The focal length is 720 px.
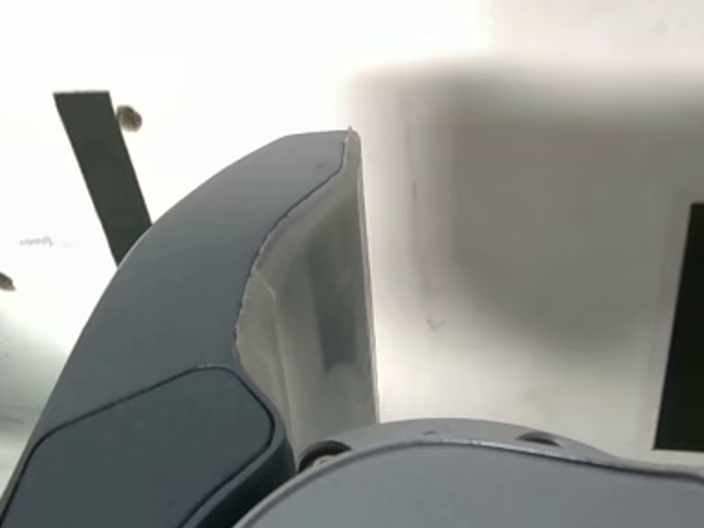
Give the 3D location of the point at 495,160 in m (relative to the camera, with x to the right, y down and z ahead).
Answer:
(0.042, -0.030, 0.207)

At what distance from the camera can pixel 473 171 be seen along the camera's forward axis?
0.690 feet

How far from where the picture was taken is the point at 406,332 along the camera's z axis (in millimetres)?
254

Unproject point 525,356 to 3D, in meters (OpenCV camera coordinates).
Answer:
(0.060, 0.032, 0.250)

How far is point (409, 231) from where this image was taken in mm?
228

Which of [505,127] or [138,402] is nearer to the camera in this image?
[138,402]

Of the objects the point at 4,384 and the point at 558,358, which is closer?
the point at 558,358

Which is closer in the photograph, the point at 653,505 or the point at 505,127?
the point at 653,505

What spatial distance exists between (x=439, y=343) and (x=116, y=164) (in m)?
0.126

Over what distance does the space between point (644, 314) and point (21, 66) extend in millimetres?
212

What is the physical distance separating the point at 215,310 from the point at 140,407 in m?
0.014

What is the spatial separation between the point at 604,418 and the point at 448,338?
0.214 ft

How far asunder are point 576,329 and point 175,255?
0.586 feet

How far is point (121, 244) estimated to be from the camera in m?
0.254

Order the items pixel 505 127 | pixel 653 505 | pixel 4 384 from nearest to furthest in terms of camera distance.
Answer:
pixel 653 505, pixel 505 127, pixel 4 384

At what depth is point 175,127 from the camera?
0.220 metres

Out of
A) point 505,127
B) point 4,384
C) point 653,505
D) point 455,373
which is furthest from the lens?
point 4,384

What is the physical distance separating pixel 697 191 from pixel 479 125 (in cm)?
6.4

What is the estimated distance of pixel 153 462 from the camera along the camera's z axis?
0.068m

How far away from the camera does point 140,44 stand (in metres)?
0.205

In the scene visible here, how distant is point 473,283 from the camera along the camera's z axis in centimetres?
23.5

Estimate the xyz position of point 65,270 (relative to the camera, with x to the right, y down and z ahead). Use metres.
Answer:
(-0.107, 0.002, 0.268)

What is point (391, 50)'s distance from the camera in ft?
0.631
